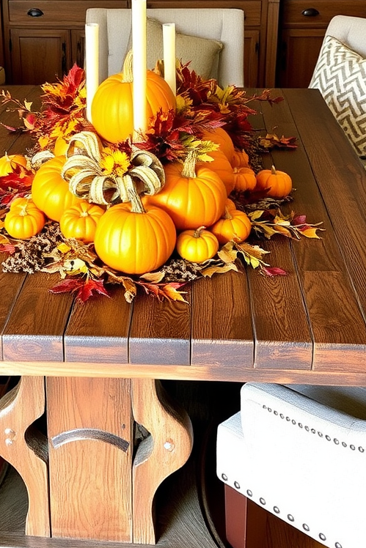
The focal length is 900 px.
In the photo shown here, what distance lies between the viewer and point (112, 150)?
1.69 metres

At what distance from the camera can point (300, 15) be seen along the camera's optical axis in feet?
16.4

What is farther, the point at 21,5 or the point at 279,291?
the point at 21,5

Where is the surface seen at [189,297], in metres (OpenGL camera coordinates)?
(0.01, -0.04, -1.58)

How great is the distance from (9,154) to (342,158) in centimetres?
89

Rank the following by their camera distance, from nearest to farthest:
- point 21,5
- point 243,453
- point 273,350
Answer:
point 273,350, point 243,453, point 21,5

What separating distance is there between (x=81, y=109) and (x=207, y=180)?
1.51 feet

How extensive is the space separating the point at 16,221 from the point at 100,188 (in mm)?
213

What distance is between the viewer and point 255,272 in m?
1.69

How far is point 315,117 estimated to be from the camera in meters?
2.81

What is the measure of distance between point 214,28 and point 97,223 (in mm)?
2059

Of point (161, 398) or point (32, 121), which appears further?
point (32, 121)

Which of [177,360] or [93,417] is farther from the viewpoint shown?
[93,417]

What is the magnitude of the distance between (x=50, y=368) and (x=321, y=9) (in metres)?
4.01

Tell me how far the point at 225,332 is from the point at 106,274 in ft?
0.88

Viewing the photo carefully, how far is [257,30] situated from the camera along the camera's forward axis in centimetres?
498

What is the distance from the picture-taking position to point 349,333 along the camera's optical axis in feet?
4.82

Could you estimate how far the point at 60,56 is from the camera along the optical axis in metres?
5.08

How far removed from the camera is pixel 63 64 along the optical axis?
16.7 feet

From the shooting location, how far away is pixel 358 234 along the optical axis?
1899 millimetres

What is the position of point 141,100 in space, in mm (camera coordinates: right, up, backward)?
(-78, 330, -1688)

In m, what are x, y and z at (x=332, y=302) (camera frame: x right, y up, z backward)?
(0.26, -0.05, -1.58)

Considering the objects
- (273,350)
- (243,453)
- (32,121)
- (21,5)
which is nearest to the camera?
(273,350)
